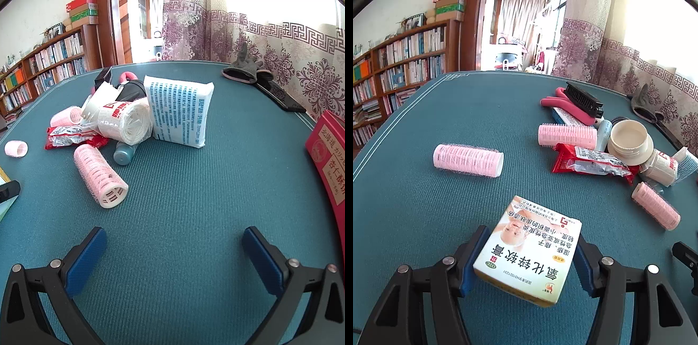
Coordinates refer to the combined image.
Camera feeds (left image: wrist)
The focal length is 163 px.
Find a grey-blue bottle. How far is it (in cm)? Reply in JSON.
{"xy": [123, 154], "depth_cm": 14.6}
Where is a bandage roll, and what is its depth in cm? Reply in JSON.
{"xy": [124, 122], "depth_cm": 12.4}
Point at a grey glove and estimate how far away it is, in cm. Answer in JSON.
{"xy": [244, 68], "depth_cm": 30.9}
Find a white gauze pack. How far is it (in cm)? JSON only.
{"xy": [180, 111], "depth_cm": 12.2}
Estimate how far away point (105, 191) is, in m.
0.11
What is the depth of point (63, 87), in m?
0.39
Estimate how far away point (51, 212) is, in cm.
12.5
